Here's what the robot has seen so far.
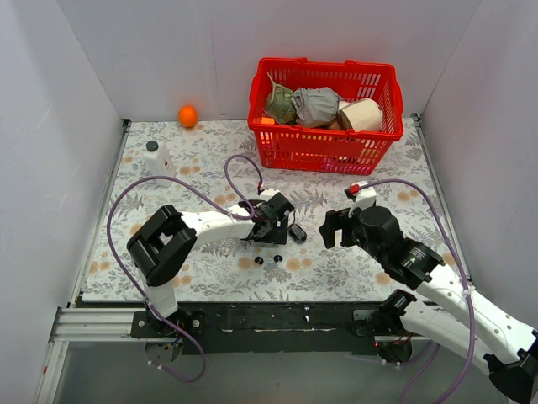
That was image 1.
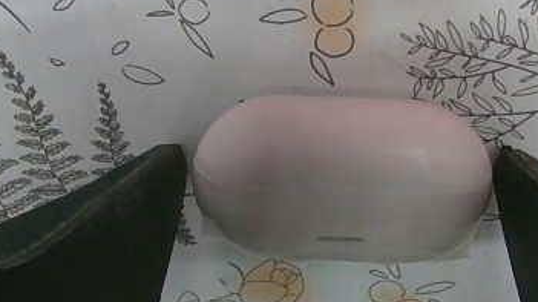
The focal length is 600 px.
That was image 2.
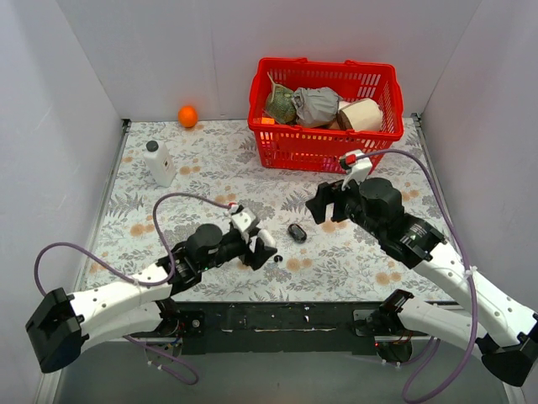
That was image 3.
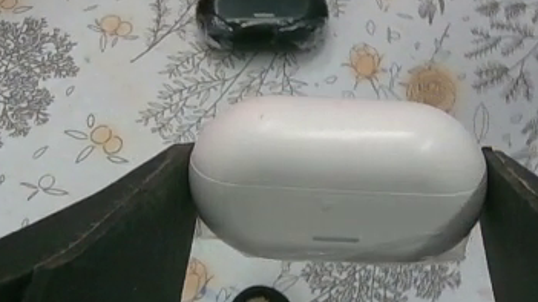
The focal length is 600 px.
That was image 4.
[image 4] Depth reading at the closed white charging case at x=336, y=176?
around 125 mm
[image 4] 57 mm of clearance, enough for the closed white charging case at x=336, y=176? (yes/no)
yes
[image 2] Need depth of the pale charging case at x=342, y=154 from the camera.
around 126 mm
